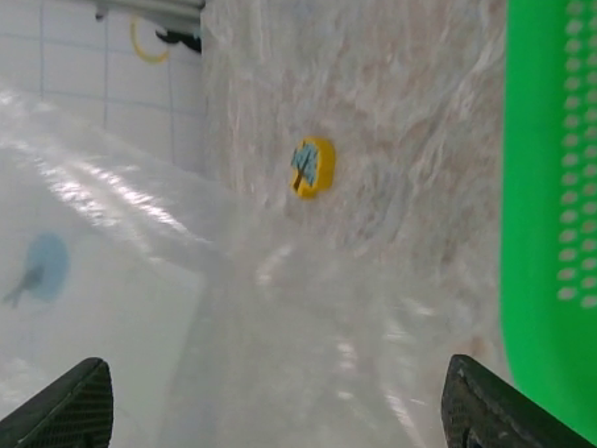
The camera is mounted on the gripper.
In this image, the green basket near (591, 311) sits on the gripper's right.
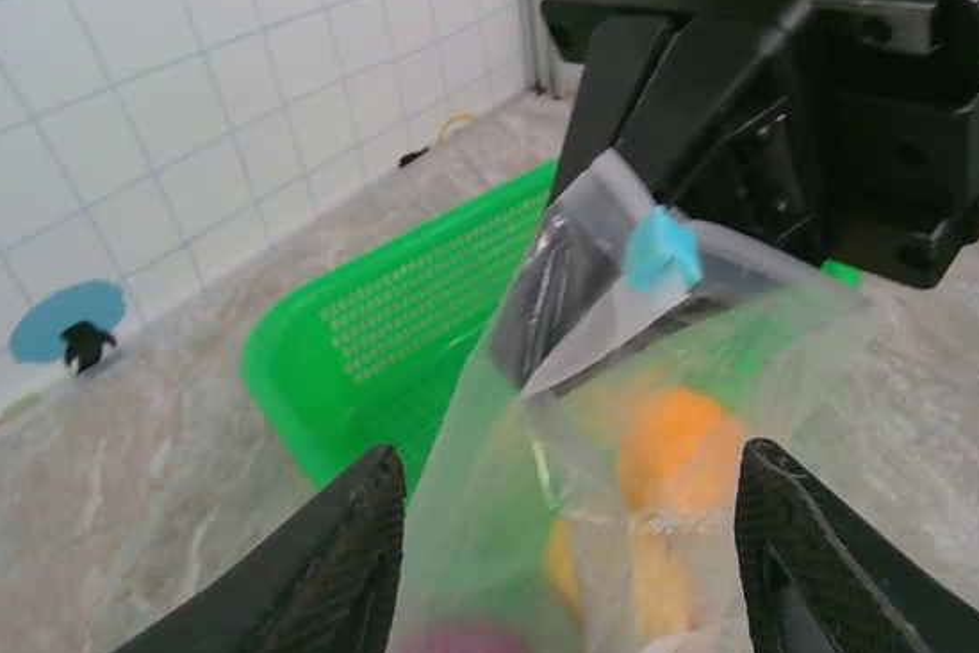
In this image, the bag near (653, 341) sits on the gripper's right.
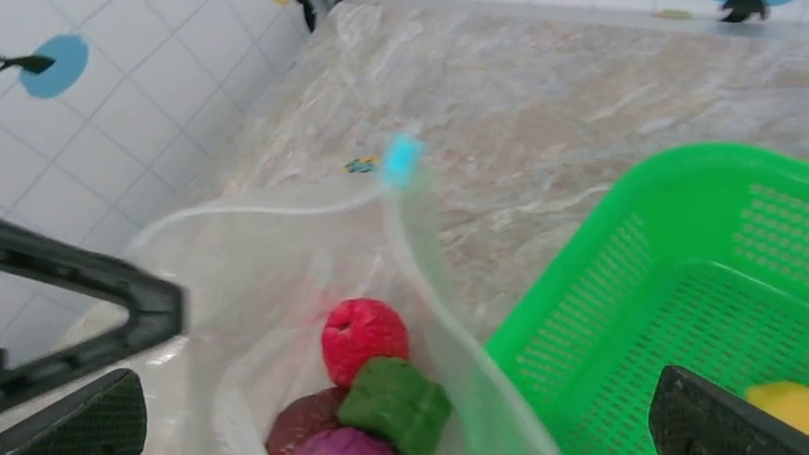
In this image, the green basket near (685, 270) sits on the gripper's right.
